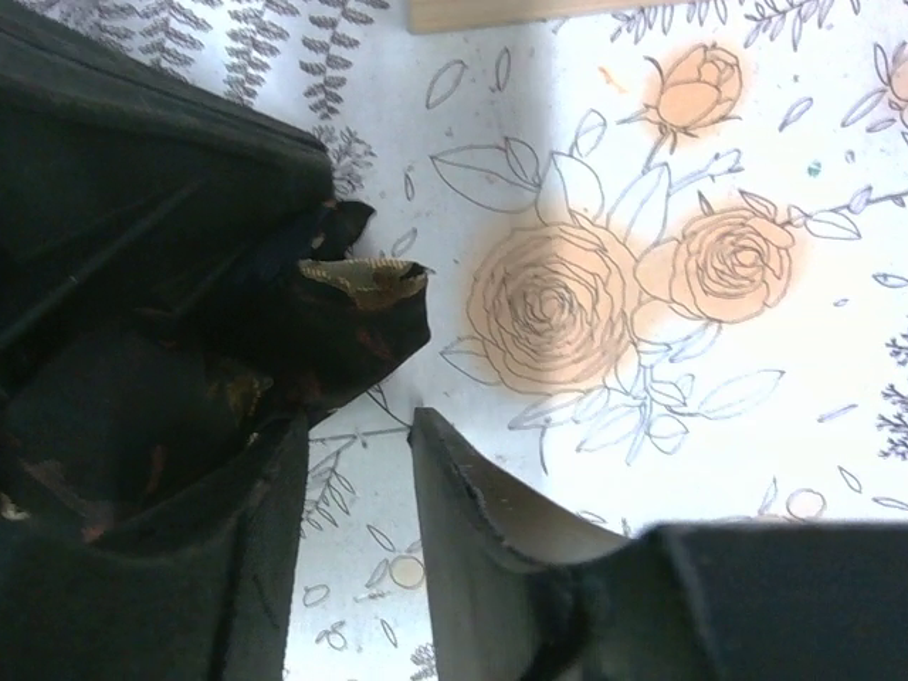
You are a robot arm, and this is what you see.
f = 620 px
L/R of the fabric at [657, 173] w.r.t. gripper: Right
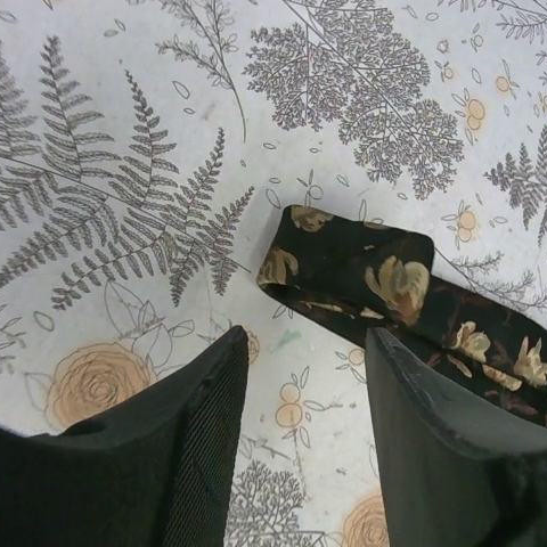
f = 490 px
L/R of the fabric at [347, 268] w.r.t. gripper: Right
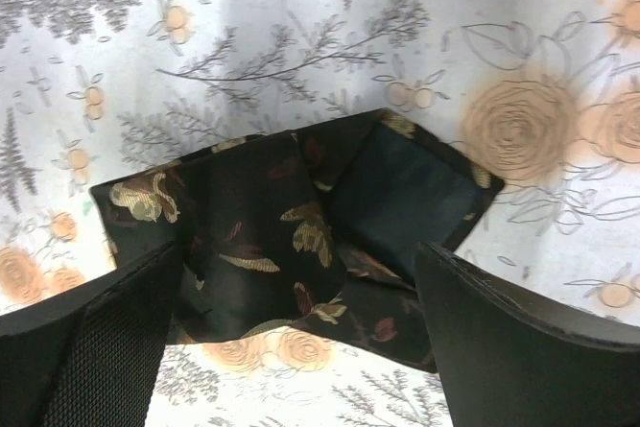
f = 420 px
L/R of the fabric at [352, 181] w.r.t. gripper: Right
